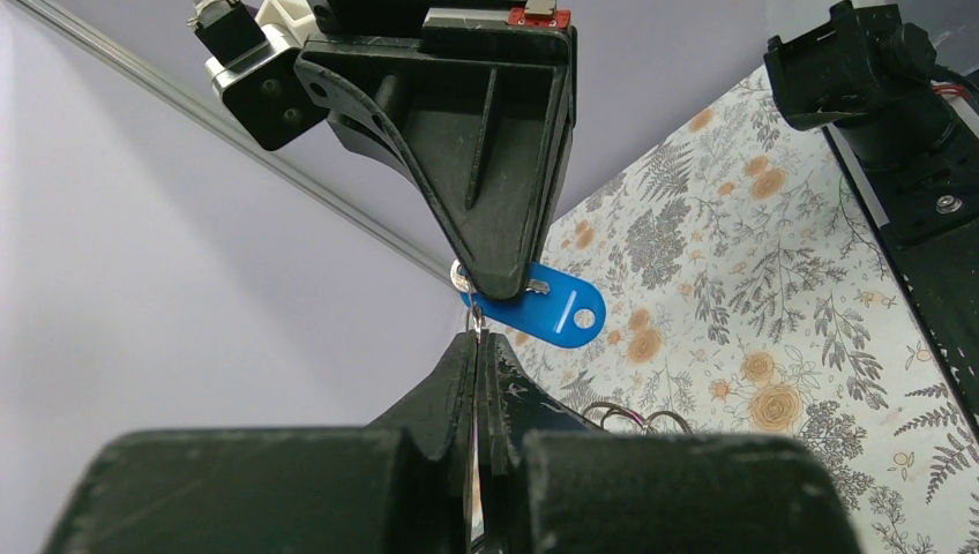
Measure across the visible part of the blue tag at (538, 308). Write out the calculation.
True span ≈ 2.1 cm
Edge pixels: (529, 333), (554, 270)
Span in the image = sqrt((554 - 529)^2 + (333 - 270)^2) = 68 px
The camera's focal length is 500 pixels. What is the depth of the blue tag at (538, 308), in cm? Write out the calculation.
Distance from the camera = focal length * true span / span in the image = 500 * 2.1 / 68 = 15.4 cm
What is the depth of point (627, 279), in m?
0.644
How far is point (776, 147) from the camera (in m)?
0.552
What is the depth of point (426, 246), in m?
1.061
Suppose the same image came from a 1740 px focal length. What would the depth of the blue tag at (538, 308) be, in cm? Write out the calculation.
Distance from the camera = focal length * true span / span in the image = 1740 * 2.1 / 68 = 53.7 cm
